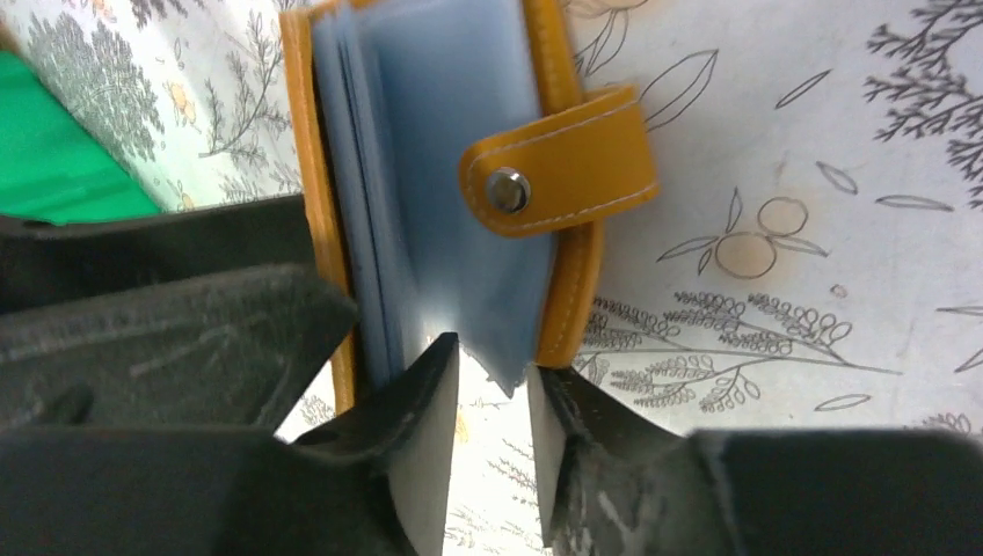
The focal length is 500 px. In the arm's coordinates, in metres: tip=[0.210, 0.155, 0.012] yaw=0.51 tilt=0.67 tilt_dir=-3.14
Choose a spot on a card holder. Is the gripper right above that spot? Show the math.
Card holder: pixel (472, 162)
Spot straight below the gripper: (510, 330)
Offset right in the picture ≈ 0.007 m, ignoring height (the point only appears left of the landing spot because of the viewpoint)
Offset up in the picture ≈ 0.062 m
Picture right, in the arm's axes = (cos(yaw), sin(yaw)) = (cos(0.51), sin(0.51)) = (0.873, 0.488)
Picture up, in the arm's axes = (-sin(yaw), cos(yaw)) = (-0.488, 0.873)
Move = offset right * picture right + offset up * picture up = 0.007 * (0.873, 0.488) + 0.062 * (-0.488, 0.873) = (-0.024, 0.058) m
Target = tip + move = (0.210, 0.155) + (-0.024, 0.058) = (0.186, 0.213) m
Length of the move = sqrt((-0.024)^2 + 0.058^2) = 0.063 m
Lined up (within 0.02 m)? 0.063 >= 0.02, so no
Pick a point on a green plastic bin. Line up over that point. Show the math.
Green plastic bin: pixel (66, 184)
Spot straight below the gripper: (510, 330)
Offset right in the picture ≈ -0.238 m
Offset up in the picture ≈ 0.008 m
Picture right, in the arm's axes = (cos(yaw), sin(yaw)) = (cos(0.51), sin(0.51)) = (0.873, 0.488)
Picture up, in the arm's axes = (-sin(yaw), cos(yaw)) = (-0.488, 0.873)
Move = offset right * picture right + offset up * picture up = -0.238 * (0.873, 0.488) + 0.008 * (-0.488, 0.873) = (-0.212, -0.109) m
Target = tip + move = (0.210, 0.155) + (-0.212, -0.109) = (-0.002, 0.046) m
Length of the move = sqrt((-0.212)^2 + (-0.109)^2) = 0.238 m
Already lined up (within 0.02 m)? 0.238 >= 0.02, so no
